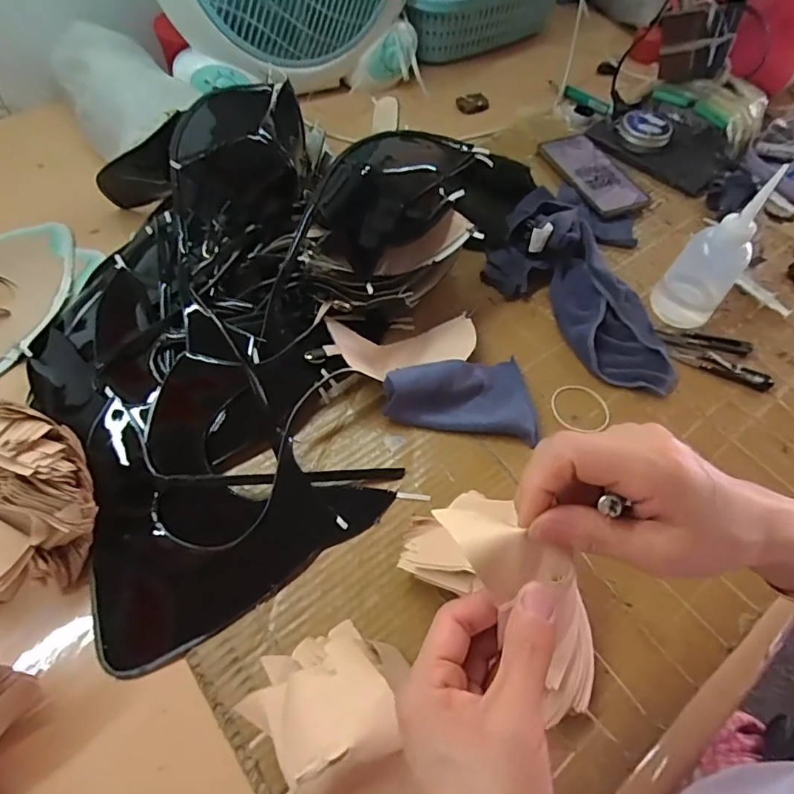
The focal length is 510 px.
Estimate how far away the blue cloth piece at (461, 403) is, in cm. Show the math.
Edges: (383, 385), (536, 410)
Real size across the view ~ 14.5 cm
Size in pixels = sqrt((536 - 383)**2 + (410 - 385)**2) = 155 px
Depth = focal length * real size / size in pixels = 510 * 14.5 / 155 = 47.7 cm
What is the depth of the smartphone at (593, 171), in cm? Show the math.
Edges: (557, 139), (632, 214)
Real size across the view ~ 14.1 cm
Size in pixels = sqrt((632 - 557)**2 + (214 - 139)**2) = 106 px
Depth = focal length * real size / size in pixels = 510 * 14.1 / 106 = 67.8 cm
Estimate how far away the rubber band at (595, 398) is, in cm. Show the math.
Edges: (550, 408), (609, 408)
Real size across the view ~ 5.8 cm
Size in pixels = 609 - 550 = 59 px
Depth = focal length * real size / size in pixels = 510 * 5.8 / 59 = 50.1 cm
